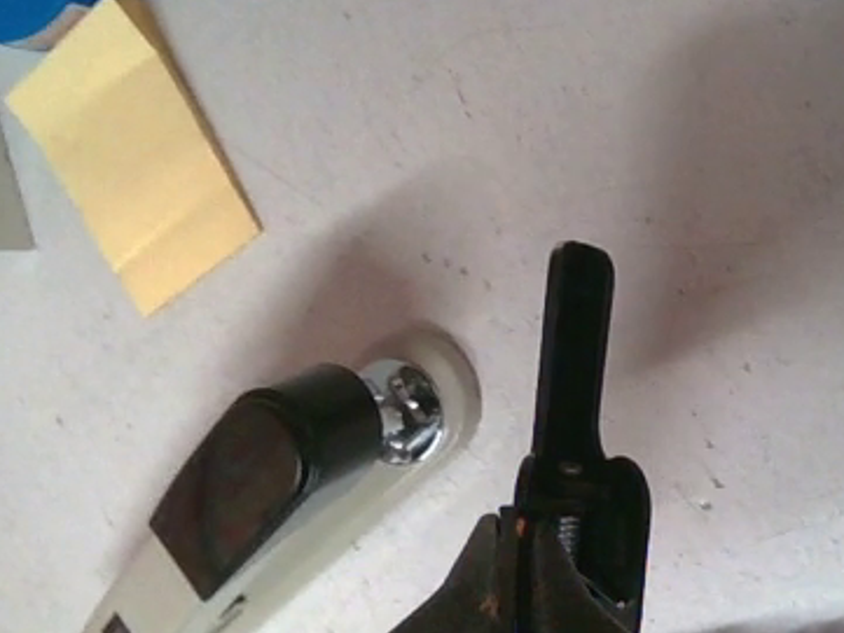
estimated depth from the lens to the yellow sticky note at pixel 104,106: 26.3 centimeters
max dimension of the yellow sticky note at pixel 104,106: 7.5 centimeters
